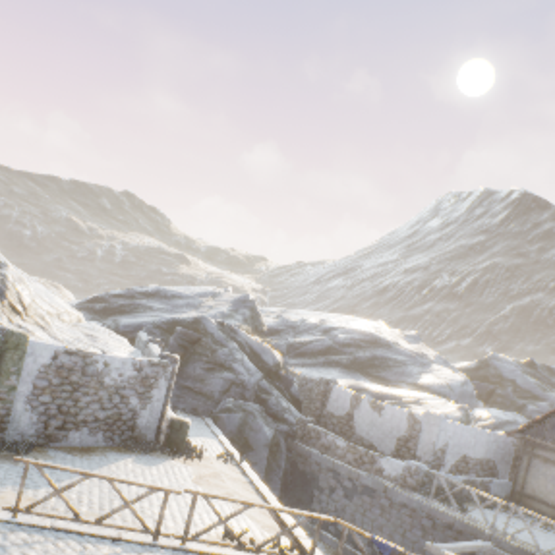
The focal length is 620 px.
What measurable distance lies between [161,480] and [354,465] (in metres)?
11.7

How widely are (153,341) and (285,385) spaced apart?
8224 mm

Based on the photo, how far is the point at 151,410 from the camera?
2020 cm

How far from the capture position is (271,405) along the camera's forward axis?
2959 cm

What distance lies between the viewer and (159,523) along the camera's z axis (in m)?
12.5

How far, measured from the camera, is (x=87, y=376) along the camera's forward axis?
18078mm

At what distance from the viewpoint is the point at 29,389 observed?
1662 cm

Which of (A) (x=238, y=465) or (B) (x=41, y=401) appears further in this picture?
(A) (x=238, y=465)

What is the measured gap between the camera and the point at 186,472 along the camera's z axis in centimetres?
1849

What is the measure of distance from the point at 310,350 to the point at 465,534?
1871 cm

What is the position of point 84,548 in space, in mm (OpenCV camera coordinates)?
(-3735, 5262, 11295)

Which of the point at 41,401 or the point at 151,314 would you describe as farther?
the point at 151,314

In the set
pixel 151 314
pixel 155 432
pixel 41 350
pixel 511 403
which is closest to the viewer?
pixel 41 350

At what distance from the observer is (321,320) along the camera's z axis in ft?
149

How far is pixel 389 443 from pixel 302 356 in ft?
43.9

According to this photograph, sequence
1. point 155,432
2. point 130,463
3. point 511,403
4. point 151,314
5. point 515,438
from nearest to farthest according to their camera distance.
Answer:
1. point 130,463
2. point 155,432
3. point 515,438
4. point 151,314
5. point 511,403

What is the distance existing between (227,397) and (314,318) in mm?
16974

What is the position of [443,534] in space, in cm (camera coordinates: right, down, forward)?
(601, 951, 2247)

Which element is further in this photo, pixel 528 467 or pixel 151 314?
pixel 151 314

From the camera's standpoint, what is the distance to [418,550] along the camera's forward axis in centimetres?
2283

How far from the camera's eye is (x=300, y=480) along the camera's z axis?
27843 millimetres

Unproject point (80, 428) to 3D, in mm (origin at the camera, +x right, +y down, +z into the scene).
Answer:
(-6017, 4664, 18075)

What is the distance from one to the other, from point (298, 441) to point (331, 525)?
14.3ft
